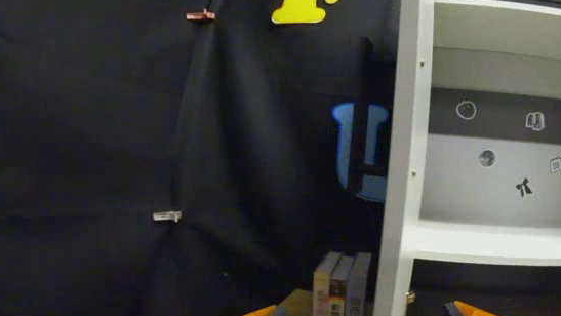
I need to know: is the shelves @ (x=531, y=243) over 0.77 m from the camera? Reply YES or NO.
NO.
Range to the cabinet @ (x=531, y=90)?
0.559 m.
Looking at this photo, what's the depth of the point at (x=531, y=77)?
0.557 m.
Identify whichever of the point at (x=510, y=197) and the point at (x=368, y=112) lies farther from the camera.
The point at (x=368, y=112).
